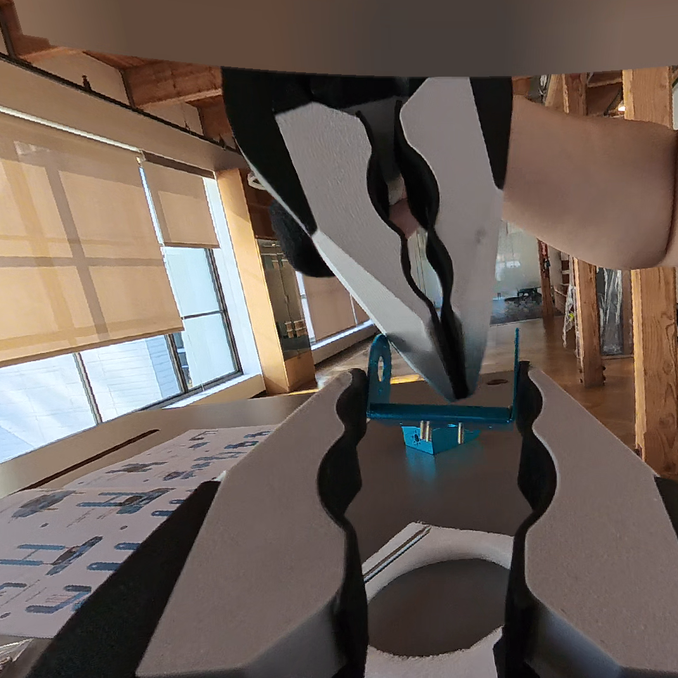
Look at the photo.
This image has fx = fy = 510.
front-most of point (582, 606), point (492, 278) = point (582, 606)
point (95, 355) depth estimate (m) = 5.165
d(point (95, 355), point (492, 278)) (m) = 5.452
